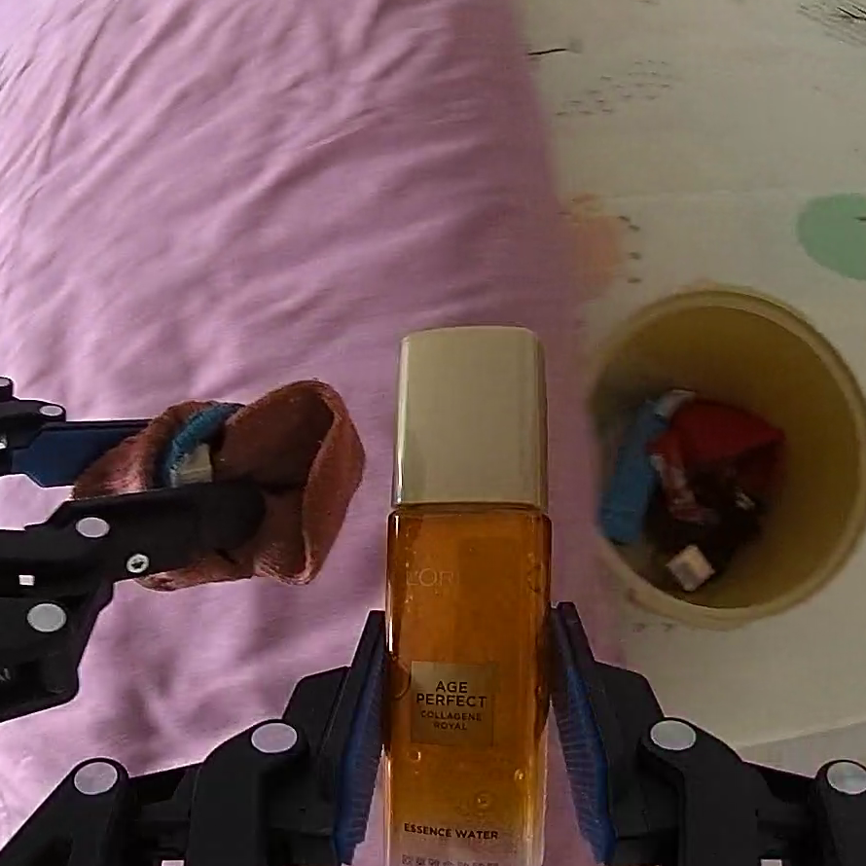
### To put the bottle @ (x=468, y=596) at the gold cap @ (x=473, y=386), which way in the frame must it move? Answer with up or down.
up

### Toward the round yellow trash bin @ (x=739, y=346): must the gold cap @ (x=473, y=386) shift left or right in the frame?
right

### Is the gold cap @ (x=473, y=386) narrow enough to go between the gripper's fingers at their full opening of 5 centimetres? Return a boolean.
true

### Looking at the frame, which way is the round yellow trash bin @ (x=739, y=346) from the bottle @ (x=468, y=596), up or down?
up

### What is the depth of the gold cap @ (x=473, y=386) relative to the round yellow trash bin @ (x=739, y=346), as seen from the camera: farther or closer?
closer

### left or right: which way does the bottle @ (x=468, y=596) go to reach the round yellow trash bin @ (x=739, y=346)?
right

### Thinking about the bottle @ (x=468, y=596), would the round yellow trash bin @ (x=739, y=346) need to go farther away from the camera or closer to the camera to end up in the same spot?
closer

